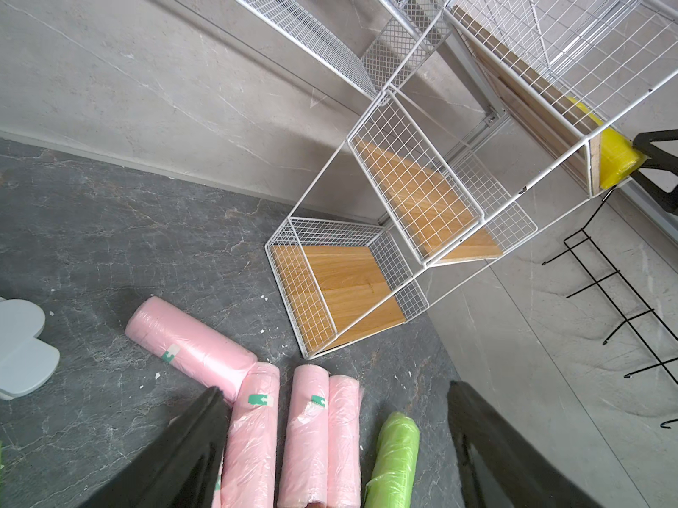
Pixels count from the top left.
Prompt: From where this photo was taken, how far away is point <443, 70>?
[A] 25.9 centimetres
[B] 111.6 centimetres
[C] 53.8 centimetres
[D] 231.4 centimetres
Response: C

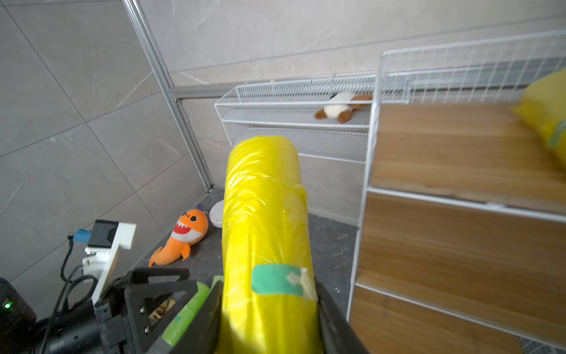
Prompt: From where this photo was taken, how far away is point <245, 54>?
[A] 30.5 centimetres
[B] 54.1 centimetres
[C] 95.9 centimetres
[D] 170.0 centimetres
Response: B

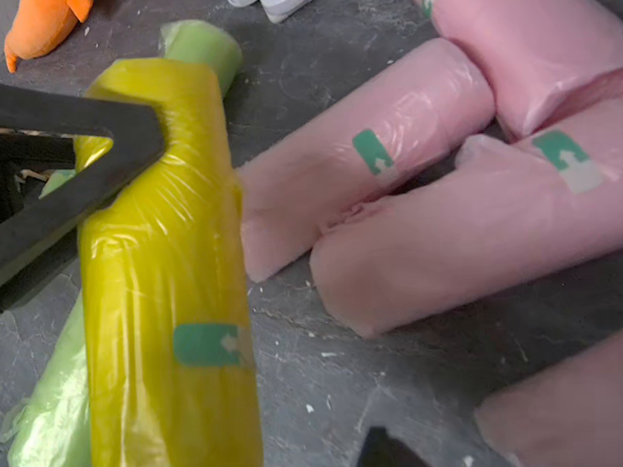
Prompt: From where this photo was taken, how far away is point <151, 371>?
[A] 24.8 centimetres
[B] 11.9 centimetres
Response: B

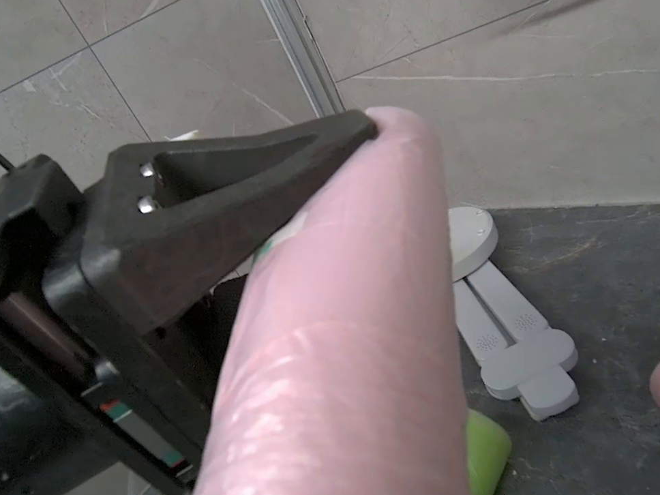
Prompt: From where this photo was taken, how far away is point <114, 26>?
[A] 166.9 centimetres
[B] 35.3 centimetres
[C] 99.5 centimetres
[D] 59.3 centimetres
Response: D

